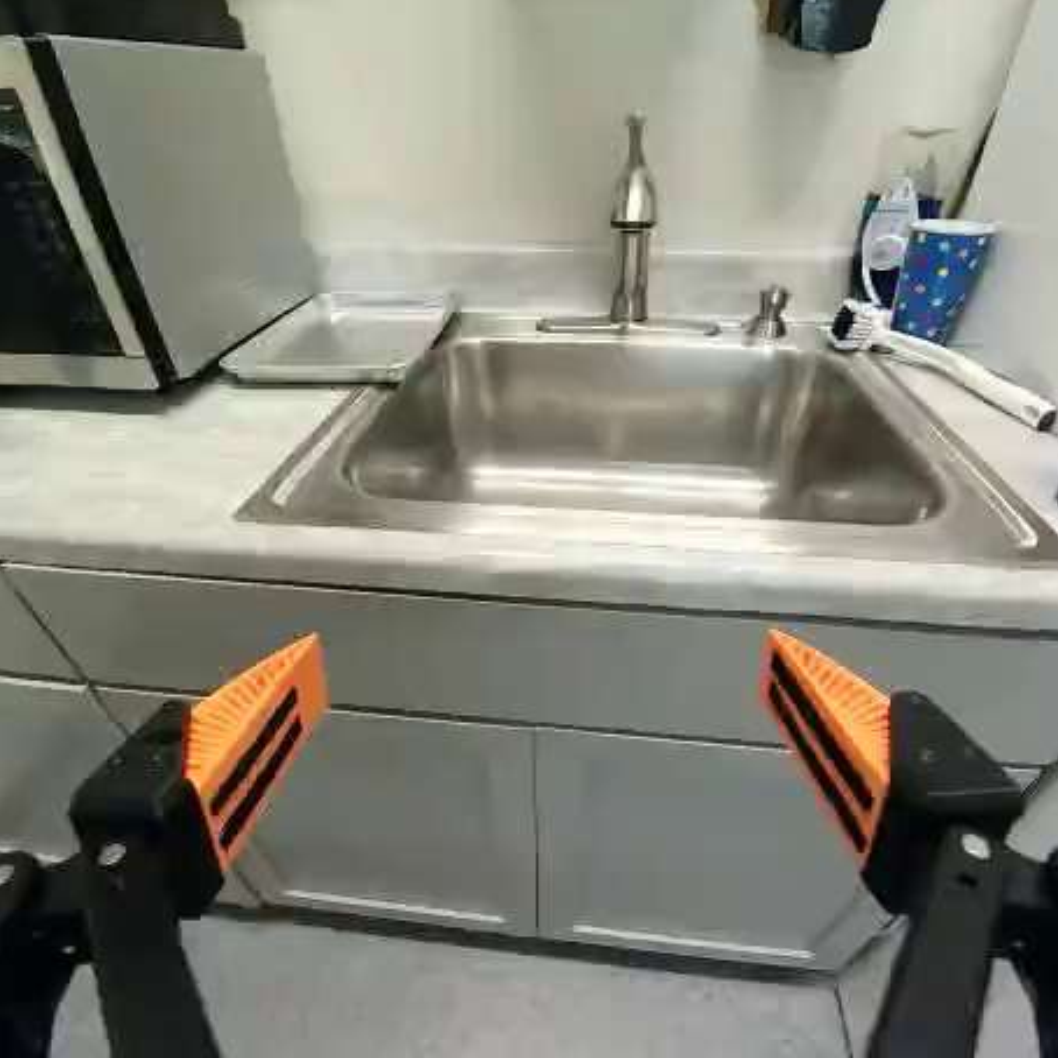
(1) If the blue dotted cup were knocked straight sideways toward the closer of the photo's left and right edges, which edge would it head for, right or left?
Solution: right
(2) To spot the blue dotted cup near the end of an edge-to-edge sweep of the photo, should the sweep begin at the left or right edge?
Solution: left
